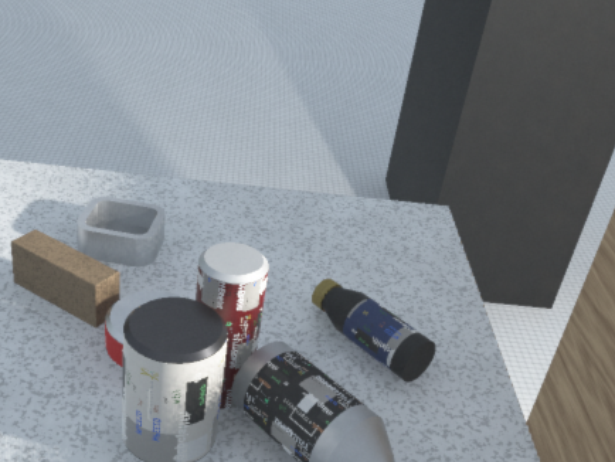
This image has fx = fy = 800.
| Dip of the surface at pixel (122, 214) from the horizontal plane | 90° |
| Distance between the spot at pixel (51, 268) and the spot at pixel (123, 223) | 6.1 inches |
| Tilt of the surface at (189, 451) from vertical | 0° |
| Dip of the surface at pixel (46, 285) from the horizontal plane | 90° |
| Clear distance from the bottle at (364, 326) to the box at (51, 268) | 7.1 inches |
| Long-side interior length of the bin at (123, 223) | 2.6 inches |
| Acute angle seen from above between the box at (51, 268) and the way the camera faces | 64° |
